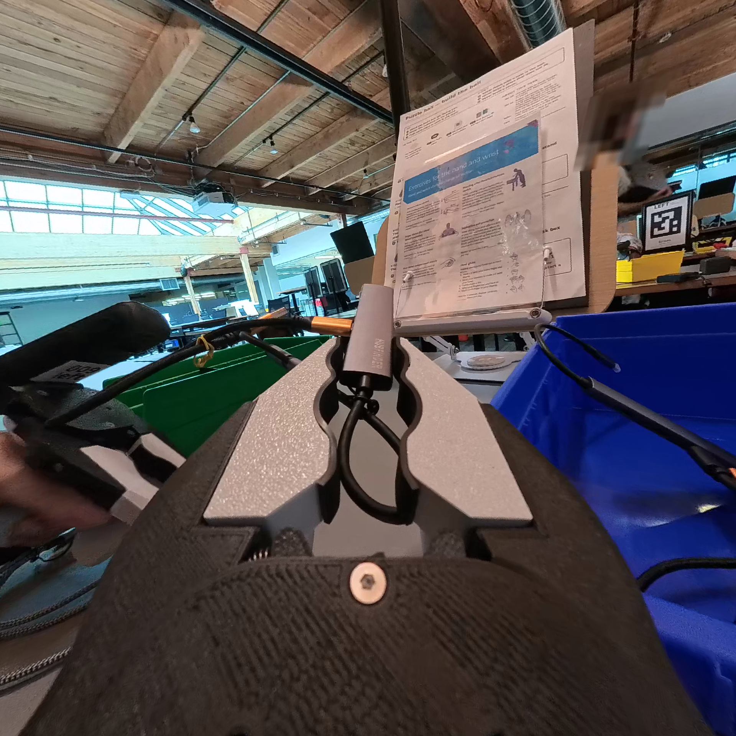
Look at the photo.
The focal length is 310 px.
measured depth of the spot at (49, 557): 24.4 centimetres
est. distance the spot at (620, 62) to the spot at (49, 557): 703.9 centimetres
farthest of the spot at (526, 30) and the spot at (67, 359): the spot at (526, 30)
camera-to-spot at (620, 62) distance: 428.0 centimetres
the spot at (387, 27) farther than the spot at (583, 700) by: 74.1 centimetres
